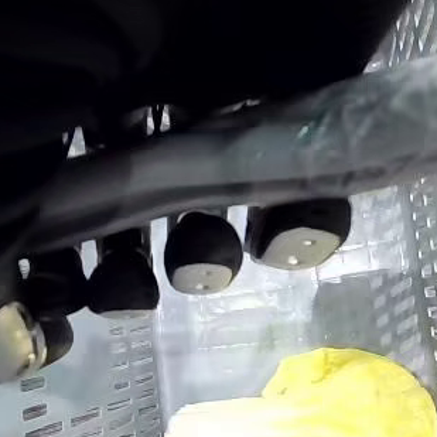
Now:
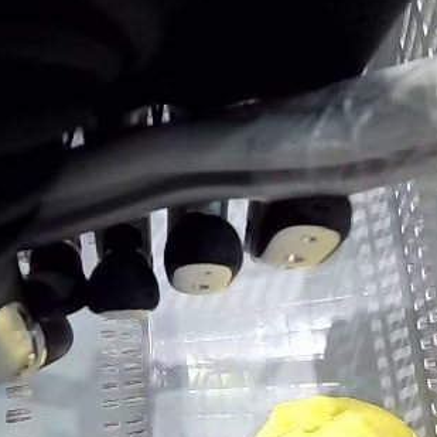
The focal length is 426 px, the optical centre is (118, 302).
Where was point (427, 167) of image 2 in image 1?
on the gripper
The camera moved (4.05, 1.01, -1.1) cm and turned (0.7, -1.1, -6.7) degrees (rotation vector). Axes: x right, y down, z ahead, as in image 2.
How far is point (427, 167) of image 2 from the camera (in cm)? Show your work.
In image 1: it moves with the camera, so can't triangulate
Depth by eye ~ 6.3 cm
